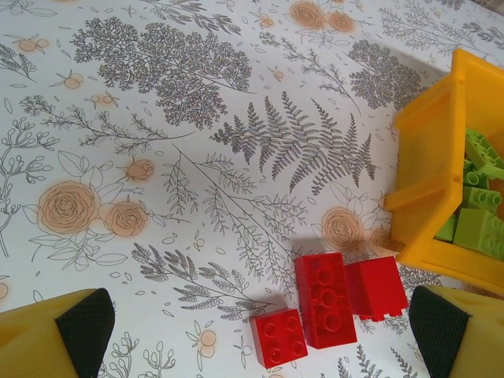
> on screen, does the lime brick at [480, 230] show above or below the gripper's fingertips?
above
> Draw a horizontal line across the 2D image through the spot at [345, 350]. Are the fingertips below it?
no
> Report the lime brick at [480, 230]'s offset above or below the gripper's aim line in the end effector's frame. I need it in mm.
59 mm down
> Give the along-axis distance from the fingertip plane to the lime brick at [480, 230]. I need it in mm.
128 mm
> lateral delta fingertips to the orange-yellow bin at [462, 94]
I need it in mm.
162 mm to the right
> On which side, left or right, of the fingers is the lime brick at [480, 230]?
right
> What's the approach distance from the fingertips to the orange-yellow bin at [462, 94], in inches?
7.1 in
